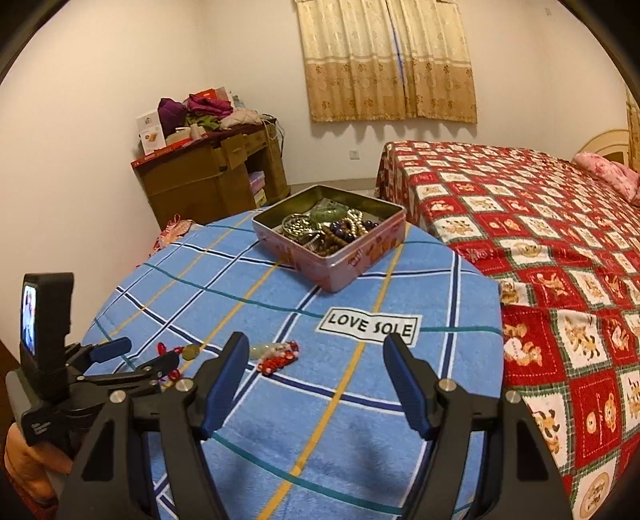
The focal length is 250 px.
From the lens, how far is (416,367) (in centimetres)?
8.4

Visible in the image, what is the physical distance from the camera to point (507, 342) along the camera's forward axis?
0.181m

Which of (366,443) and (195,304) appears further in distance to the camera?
(195,304)

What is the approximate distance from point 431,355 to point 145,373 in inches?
9.11

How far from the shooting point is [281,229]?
0.427 m

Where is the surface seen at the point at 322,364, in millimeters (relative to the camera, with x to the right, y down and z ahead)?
(8, 81, 207)

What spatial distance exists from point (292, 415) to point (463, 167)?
33.86 inches

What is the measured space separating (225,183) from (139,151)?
68.8cm

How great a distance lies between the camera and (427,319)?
0.212 m

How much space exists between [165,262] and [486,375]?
0.505 m

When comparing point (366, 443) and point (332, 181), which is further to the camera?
point (332, 181)

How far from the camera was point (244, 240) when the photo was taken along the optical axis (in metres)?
0.430

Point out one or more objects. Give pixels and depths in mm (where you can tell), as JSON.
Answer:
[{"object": "red patterned cover", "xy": [561, 248]}, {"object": "pendant", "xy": [191, 350], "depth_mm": 240}]

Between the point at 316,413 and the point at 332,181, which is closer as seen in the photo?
the point at 316,413

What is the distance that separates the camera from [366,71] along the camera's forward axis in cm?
147.0

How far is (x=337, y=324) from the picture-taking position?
0.780ft

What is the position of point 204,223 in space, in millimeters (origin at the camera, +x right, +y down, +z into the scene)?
(-635, -291, 1320)

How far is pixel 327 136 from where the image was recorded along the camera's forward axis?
77.22 inches
